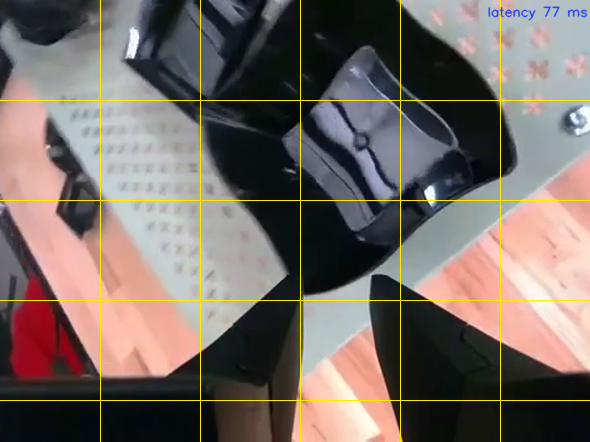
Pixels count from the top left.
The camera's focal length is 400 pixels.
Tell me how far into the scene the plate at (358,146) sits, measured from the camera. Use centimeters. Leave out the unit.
16
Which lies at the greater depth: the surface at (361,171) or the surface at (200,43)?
surface at (200,43)
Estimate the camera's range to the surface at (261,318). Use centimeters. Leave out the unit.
8
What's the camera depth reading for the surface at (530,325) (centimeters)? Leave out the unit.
27
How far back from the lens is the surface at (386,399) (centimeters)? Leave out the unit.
33
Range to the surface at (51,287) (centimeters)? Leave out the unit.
57
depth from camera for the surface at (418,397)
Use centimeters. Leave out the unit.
7
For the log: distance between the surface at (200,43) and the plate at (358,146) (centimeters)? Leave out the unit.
9
